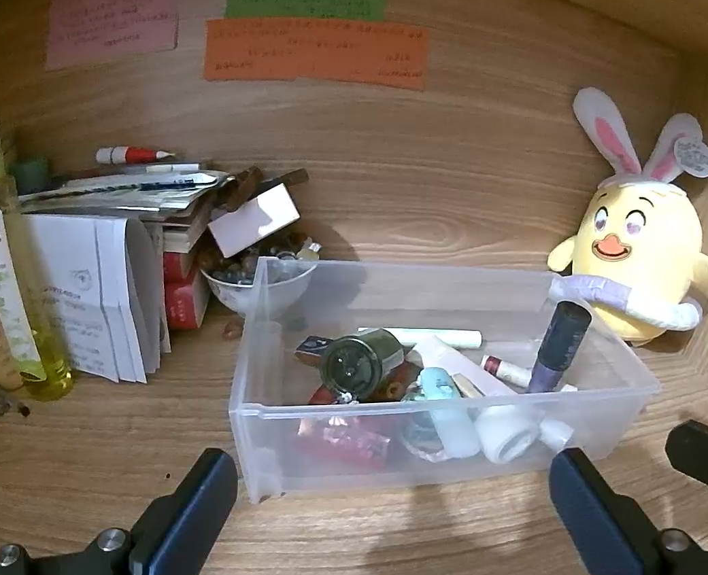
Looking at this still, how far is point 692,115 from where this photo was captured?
340 mm

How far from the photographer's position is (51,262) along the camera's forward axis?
0.244m

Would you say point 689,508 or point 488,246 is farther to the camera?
point 488,246

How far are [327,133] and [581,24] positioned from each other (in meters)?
0.303

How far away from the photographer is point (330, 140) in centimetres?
38.7

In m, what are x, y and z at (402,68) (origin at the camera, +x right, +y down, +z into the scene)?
(0.041, -0.211, 0.361)

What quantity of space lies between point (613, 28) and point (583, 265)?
11.30 inches

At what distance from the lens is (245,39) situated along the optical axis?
33.0 cm

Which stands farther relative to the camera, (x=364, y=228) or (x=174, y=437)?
(x=364, y=228)

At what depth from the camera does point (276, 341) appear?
0.328m

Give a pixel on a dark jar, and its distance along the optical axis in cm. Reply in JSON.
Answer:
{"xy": [360, 361], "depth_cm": 24.8}

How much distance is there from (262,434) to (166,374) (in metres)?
0.162

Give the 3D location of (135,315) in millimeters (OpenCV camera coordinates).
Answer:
(-154, 15, 266)

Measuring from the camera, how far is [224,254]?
1.114 ft

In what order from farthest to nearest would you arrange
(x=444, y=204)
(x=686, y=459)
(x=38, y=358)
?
(x=444, y=204)
(x=38, y=358)
(x=686, y=459)

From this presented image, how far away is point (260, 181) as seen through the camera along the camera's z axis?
0.350 m

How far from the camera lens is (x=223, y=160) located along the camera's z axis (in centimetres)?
38.0

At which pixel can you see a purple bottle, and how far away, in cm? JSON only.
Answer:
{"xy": [561, 343], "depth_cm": 25.0}

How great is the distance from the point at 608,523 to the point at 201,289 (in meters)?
0.347
